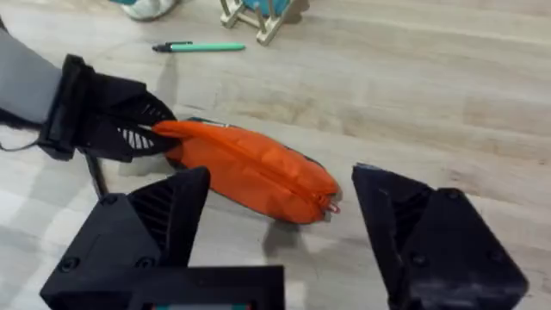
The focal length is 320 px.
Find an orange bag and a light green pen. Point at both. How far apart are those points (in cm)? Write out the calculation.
Orange bag: at (264, 176), depth ≈ 33.3 cm
Light green pen: at (170, 46), depth ≈ 48.5 cm
Difference in the image plane ≈ 24.1 cm
Depth difference = 48.5 - 33.3 = 15.2 cm
Distance = sqrt(difference in the image plane^2 + depth difference^2) = sqrt(24.1^2 + 15.2^2) = 28.5 cm
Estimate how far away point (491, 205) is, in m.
0.371
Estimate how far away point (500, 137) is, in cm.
39.3
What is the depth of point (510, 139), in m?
0.391
